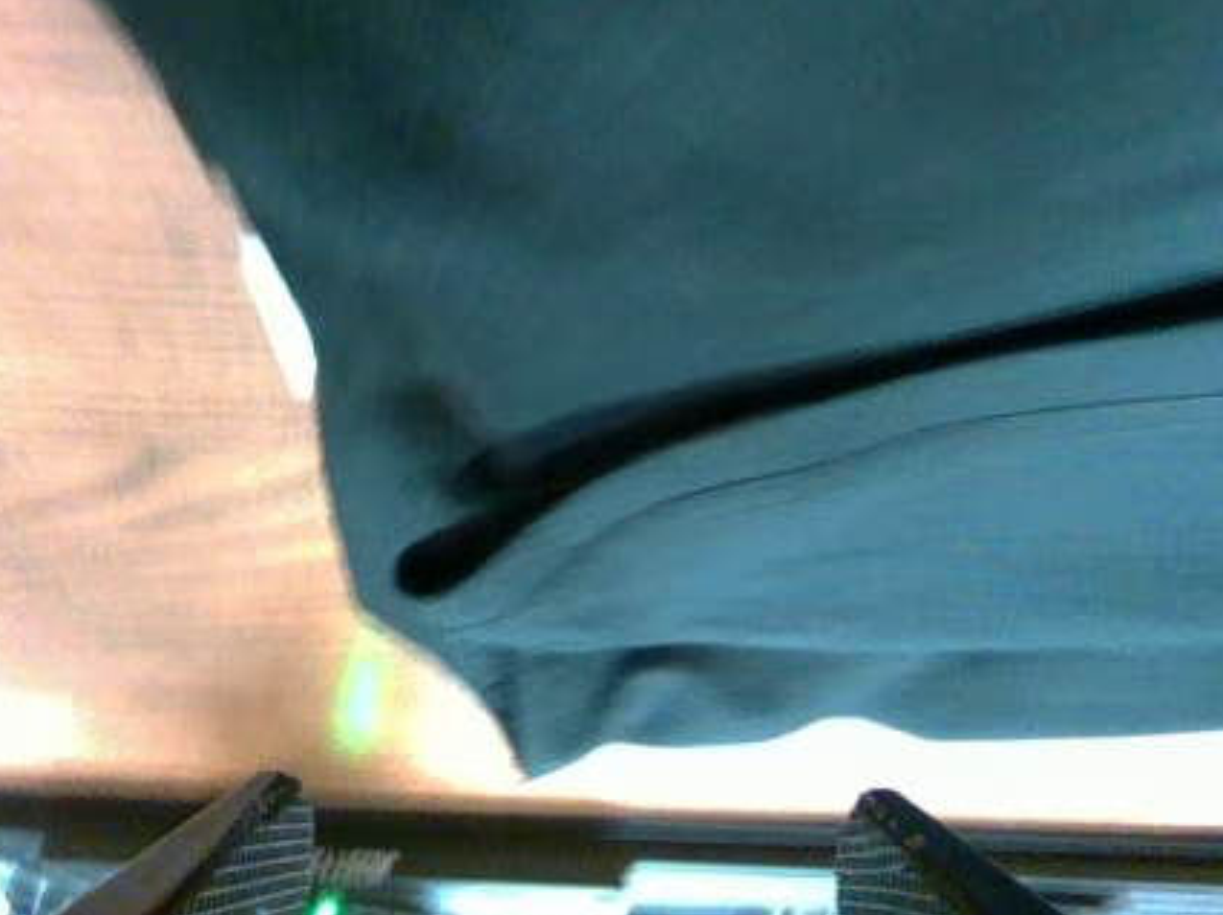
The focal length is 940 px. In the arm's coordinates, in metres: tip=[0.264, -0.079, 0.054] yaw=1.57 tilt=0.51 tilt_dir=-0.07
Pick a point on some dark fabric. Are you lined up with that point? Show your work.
Dark fabric: at (640, 197)
Spot straight below the gripper: (598, 354)
Error right in the image ≈ 0.004 m
Error up in the image ≈ 0.027 m
Image right, in the arm's axes = (cos(yaw), sin(yaw)) = (cos(1.57), sin(1.57)) = (0.001, 1.000)
Image up, in the arm's axes = (-sin(yaw), cos(yaw)) = (-1.000, 0.001)
Move = error right × image right + error up × image up = 0.004 × (0.001, 1.000) + 0.027 × (-1.000, 0.001) = (-0.027, 0.004) m
Target = tip + move = (0.264, -0.079) + (-0.027, 0.004) = (0.237, -0.075) m
Length of the move = √((-0.027)² + 0.004²) = 0.027 m
Lined up (within 0.02 m)? 0.027 ≥ 0.02, so no
